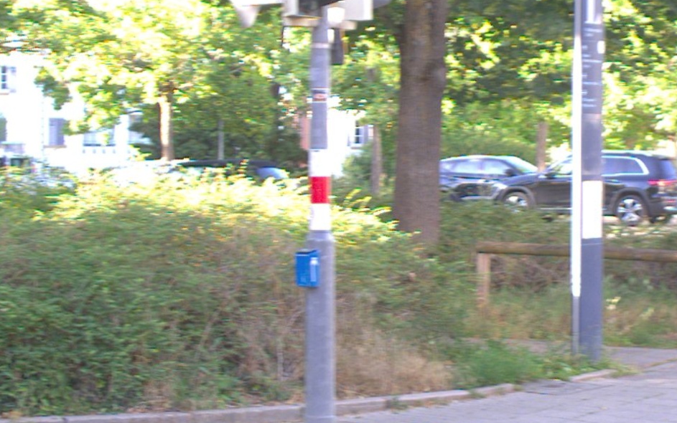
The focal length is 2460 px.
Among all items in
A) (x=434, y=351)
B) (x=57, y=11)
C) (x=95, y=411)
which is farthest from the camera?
(x=57, y=11)

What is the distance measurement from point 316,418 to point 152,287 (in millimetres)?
1258

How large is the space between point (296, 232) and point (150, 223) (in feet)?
3.14

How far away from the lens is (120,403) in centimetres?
1401

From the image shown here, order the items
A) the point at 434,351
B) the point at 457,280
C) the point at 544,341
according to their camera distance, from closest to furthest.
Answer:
the point at 434,351 < the point at 457,280 < the point at 544,341

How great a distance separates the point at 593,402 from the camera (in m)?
15.8

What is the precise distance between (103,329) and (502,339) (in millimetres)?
4369

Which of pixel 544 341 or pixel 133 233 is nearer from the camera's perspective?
pixel 133 233

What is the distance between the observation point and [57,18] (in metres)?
40.1

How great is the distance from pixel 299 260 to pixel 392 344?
0.80 metres

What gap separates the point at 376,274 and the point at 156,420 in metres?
2.74

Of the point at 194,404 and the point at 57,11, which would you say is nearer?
the point at 194,404

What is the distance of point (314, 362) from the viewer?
597 inches

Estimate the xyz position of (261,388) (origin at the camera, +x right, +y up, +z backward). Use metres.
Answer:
(-0.46, -1.06, -14.82)

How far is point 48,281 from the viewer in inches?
557

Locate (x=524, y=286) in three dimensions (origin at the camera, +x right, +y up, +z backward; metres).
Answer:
(1.67, -0.67, -22.07)

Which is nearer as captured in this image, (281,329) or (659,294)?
(281,329)

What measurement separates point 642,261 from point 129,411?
287 inches

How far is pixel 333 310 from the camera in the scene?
1326cm

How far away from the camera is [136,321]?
553 inches

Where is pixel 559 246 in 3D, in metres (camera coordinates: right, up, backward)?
(1.86, -0.29, -20.67)

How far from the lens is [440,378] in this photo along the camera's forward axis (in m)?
15.9

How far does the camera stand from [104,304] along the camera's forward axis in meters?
14.0
